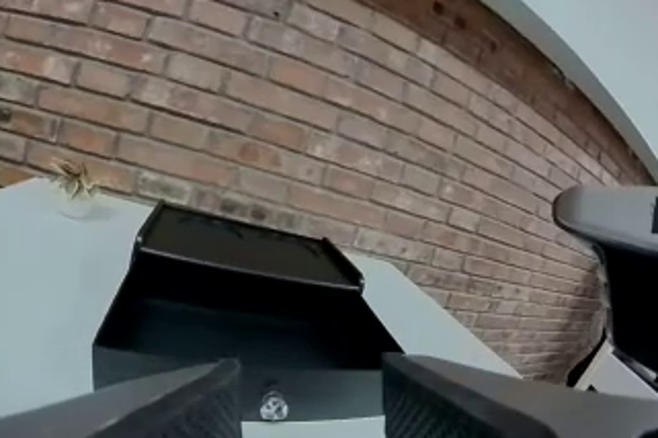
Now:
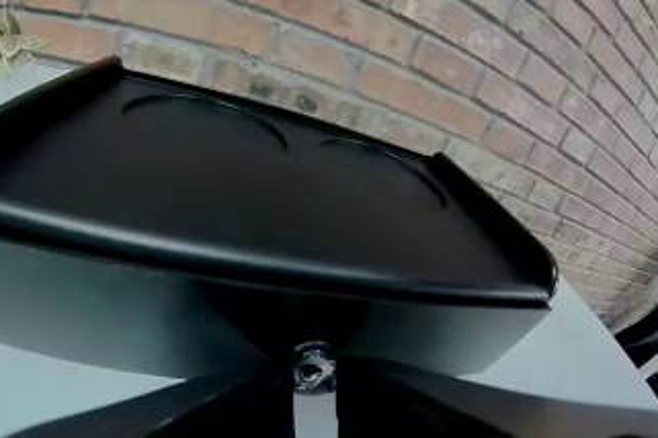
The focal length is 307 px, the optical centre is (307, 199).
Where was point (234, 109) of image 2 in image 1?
[220, 223]
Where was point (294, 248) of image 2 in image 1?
[243, 266]
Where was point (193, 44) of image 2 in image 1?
[185, 180]
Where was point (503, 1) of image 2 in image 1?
[379, 135]
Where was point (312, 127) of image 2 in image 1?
[263, 232]
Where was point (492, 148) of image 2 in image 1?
[392, 231]
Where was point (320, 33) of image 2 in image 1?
[263, 171]
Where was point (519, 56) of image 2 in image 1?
[398, 167]
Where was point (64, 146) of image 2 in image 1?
[164, 238]
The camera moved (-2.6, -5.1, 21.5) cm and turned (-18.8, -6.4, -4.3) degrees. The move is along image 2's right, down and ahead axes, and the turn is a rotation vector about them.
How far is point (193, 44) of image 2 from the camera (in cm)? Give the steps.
Match in image 1: (185, 180)
Lens distortion: too large to triangulate
Depth by eye: about 33.9 cm
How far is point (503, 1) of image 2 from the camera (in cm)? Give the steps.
Match in image 1: (379, 135)
Lens distortion: too large to triangulate
Depth by eye: about 34.1 cm
